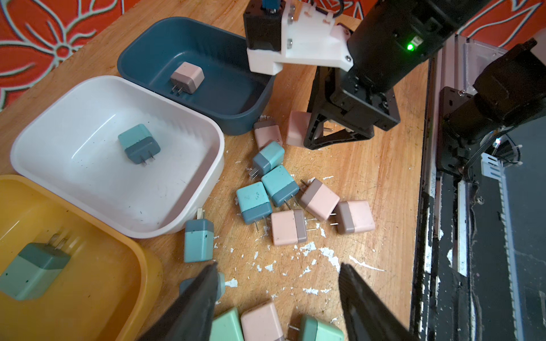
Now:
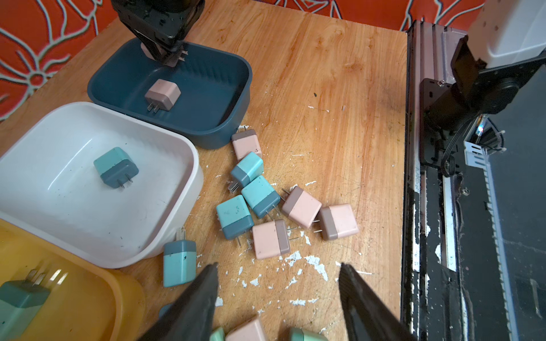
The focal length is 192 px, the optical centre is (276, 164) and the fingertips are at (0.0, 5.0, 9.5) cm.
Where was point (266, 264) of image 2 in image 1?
[281, 251]
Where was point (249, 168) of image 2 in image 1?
[271, 156]
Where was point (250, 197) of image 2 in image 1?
[270, 185]
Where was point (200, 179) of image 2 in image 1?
[222, 163]
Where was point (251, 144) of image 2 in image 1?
[273, 133]
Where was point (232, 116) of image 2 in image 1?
[258, 105]
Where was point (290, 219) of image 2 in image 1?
[307, 210]
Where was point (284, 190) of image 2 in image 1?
[303, 181]
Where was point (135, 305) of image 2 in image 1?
[155, 277]
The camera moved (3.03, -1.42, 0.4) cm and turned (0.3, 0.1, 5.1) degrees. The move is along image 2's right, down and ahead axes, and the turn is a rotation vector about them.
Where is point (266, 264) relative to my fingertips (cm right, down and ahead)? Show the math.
Same point in image 1: (281, 251)
Lens distortion: small
With the camera's turn undone = (281, 251) rotated by (-0.3, -0.1, -5.1) degrees = (288, 251)
Parallax in x = 288 - 266 = 22 px
Pixels from centre = 288 - 276 = 12 px
Depth = (focal length × move right - pixels from centre × move ahead) / parallax = (192 × 3.03 - 12 × 0.4) / 22 = (581.76 - 4.8) / 22 = 576.96 / 22 = 26.2 cm
Right of the camera ≈ -1.3 cm
Down from the camera ≈ 12.8 cm
From the fingertips = (right, down, depth) - fingertips = (-1.3, 12.8, 26.2) - (0.0, 5.0, 9.5) = (-1.3, 7.8, 16.7) cm
Is that point where the fingertips would close? no
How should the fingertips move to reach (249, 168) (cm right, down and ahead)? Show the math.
Same point in image 1: (271, 156)
Lens distortion: small
With the camera's turn undone = (271, 156) rotated by (-0.3, -0.1, -5.1) degrees = (270, 157)
Parallax in x = 270 - 249 = 21 px
Pixels from centre = 270 - 276 = -6 px
Depth = (focal length × move right - pixels from centre × move ahead) / parallax = (192 × 3.03 - (-6) × 0.4) / 21 = (581.76 - (-2.4)) / 21 = 584.16 / 21 = 27.8 cm
Right of the camera ≈ -3.8 cm
Down from the camera ≈ 0.4 cm
From the fingertips = (right, down, depth) - fingertips = (-3.8, 0.4, 27.8) - (0.0, 5.0, 9.5) = (-3.8, -4.6, 18.3) cm
Is that point where the fingertips would close? no
